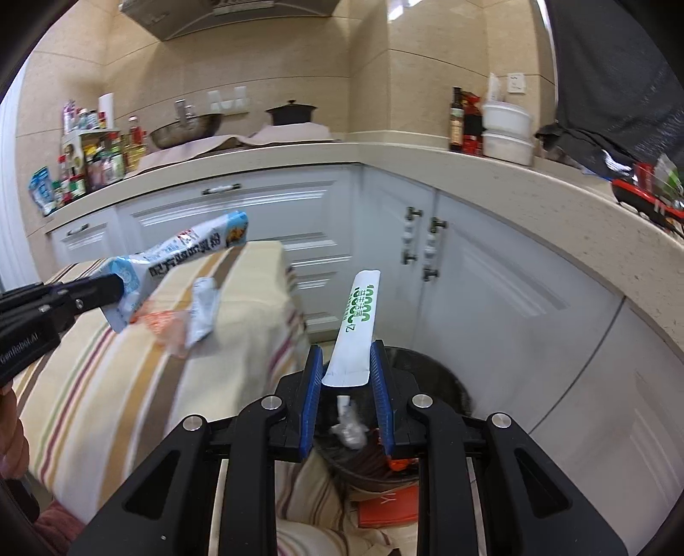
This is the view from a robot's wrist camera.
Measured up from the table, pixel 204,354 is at 0.0 centimetres.
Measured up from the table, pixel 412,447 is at 11.4 centimetres.
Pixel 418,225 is 3.5 centimetres above the table.
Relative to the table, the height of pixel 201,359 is 0.0 centimetres.
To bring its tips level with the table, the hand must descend 8.7 centimetres.
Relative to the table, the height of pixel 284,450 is 11.2 centimetres.
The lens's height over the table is 18.6 centimetres.
